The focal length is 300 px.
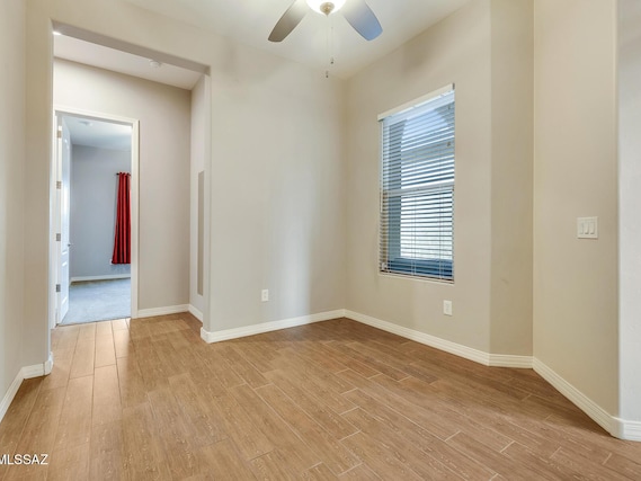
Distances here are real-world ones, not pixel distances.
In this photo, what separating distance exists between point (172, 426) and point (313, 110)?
125 inches

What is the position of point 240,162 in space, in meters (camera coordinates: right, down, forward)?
(-0.79, -0.77, 2.94)

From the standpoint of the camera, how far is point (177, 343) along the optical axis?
2769 mm

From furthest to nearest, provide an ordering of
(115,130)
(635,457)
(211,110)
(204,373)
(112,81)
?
1. (115,130)
2. (112,81)
3. (211,110)
4. (204,373)
5. (635,457)

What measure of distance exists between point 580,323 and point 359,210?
7.20ft

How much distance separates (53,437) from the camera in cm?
145

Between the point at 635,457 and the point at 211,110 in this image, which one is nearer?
the point at 635,457

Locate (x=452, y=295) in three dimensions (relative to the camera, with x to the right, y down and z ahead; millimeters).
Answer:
(1127, 472, 2621)

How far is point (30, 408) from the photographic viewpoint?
1694 millimetres

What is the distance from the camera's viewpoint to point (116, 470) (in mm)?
1263

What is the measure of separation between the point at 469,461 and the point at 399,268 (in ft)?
6.26

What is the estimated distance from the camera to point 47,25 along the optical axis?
2093 mm

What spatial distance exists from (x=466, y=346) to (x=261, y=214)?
7.24 feet

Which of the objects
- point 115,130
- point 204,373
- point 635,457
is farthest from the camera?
point 115,130

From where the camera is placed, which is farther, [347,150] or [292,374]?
[347,150]

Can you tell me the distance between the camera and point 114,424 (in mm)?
1576

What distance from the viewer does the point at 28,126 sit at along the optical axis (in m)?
2.04

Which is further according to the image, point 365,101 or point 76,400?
point 365,101

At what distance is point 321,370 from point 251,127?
233cm

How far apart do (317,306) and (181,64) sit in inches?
110

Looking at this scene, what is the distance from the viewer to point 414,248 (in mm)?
2998

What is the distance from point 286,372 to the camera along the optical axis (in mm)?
2230

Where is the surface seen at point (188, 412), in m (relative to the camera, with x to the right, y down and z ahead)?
(-0.75, 0.98, 1.70)
